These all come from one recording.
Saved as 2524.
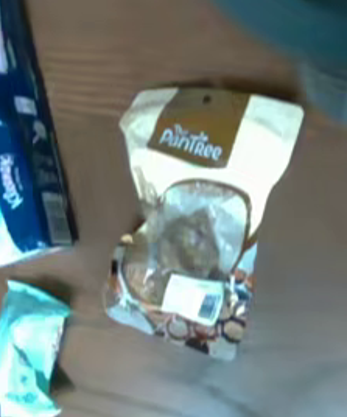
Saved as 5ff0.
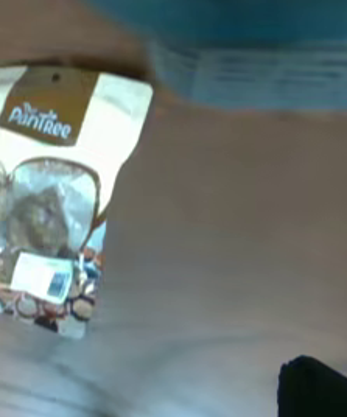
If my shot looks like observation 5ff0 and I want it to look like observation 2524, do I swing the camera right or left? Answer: left
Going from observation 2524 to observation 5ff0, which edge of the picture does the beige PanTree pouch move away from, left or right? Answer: right
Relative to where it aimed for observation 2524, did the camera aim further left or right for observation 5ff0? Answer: right
